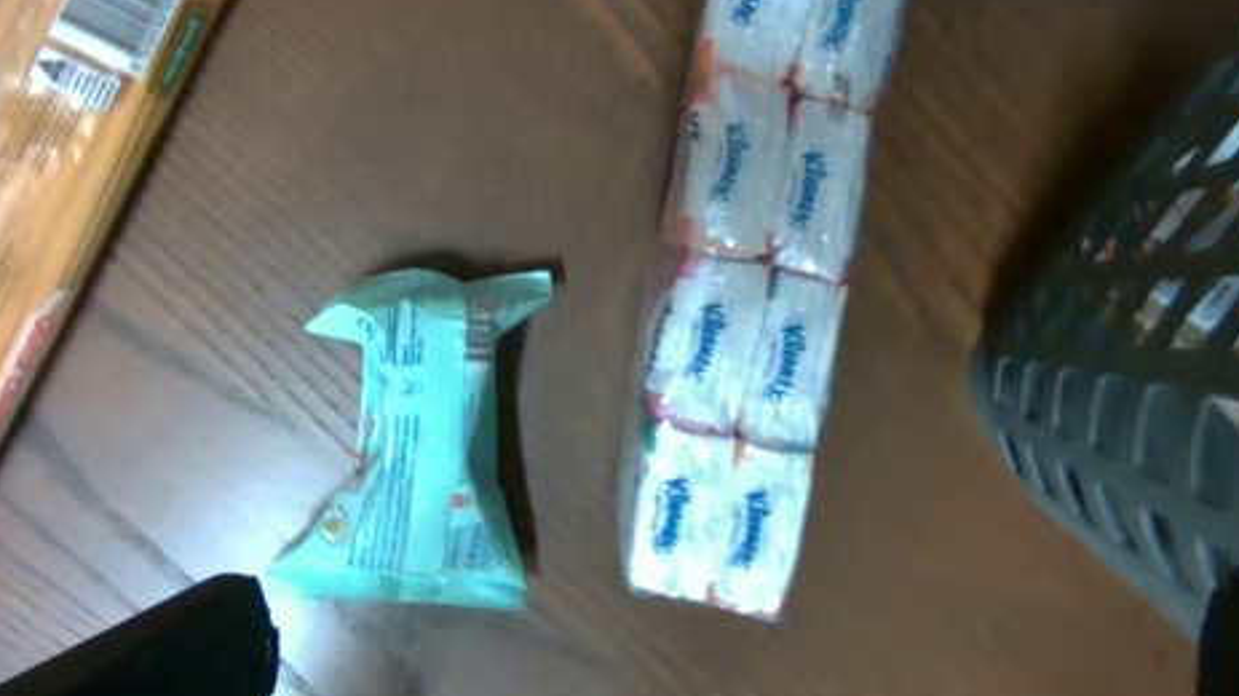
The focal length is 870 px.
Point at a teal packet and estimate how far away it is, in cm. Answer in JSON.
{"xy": [405, 542], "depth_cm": 28.5}
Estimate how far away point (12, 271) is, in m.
0.271
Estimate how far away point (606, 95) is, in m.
0.323
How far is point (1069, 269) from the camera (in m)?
0.296
